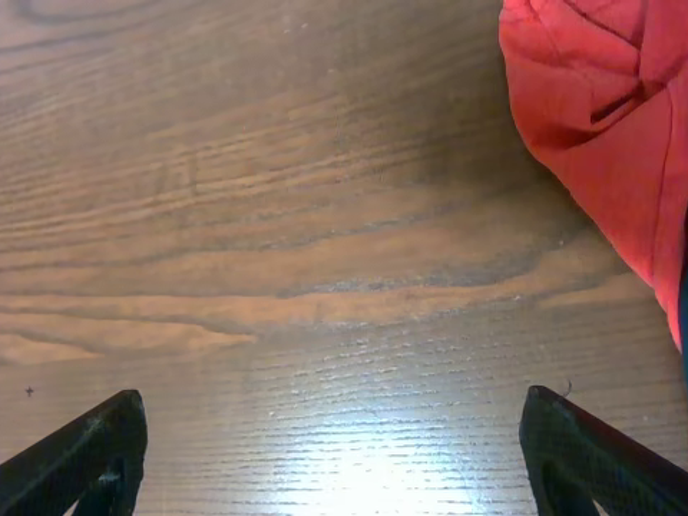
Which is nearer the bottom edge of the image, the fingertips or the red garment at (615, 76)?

the fingertips

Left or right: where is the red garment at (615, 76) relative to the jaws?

right

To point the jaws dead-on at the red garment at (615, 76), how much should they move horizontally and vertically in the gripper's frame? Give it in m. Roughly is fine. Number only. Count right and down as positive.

(0.12, -0.06)

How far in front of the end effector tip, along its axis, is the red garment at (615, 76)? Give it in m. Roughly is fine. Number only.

0.13

